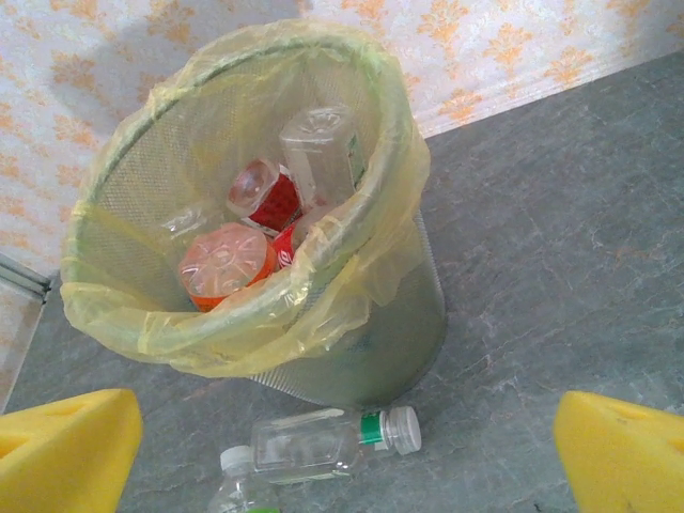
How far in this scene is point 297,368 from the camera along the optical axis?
29.5 centimetres

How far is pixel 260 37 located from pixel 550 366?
1.292ft

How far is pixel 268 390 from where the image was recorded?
499 mm

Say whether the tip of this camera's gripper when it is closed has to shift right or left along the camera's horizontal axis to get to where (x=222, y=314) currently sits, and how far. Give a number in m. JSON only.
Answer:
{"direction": "left", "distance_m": 0.061}

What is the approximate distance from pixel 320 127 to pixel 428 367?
0.846ft

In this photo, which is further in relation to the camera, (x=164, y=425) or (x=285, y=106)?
(x=164, y=425)

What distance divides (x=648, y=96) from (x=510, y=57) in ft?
0.576

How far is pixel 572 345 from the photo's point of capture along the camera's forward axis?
1.310ft

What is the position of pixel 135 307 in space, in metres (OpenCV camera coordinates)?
(-0.139, 0.036, 0.274)

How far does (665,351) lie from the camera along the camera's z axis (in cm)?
36.8

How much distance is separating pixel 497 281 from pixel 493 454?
177 mm

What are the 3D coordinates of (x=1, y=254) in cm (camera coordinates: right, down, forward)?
(-63.8, 0.3, 76.5)

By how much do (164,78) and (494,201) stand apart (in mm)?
439

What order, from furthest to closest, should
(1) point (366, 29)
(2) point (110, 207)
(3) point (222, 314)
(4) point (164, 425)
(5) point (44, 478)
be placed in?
(4) point (164, 425) → (1) point (366, 29) → (2) point (110, 207) → (3) point (222, 314) → (5) point (44, 478)

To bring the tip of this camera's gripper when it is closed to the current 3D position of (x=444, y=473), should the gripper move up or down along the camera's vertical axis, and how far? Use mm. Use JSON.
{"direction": "down", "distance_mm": 169}

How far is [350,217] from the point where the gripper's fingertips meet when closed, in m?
0.130

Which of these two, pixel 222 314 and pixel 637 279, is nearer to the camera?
pixel 222 314

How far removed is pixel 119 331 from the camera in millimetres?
230

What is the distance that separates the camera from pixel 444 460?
1.277ft

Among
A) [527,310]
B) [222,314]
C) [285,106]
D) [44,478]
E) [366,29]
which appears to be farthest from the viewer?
[366,29]

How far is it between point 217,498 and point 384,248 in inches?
12.93

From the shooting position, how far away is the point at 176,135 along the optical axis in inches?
14.95

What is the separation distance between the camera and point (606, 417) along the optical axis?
77mm

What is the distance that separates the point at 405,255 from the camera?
25.5 cm

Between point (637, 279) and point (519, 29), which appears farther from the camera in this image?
point (519, 29)

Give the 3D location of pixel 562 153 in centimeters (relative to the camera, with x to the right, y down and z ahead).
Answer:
(27.0, -12.4, 51.7)

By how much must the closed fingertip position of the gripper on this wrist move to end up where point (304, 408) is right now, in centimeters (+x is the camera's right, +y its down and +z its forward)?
(-4.8, 14.0, 37.5)
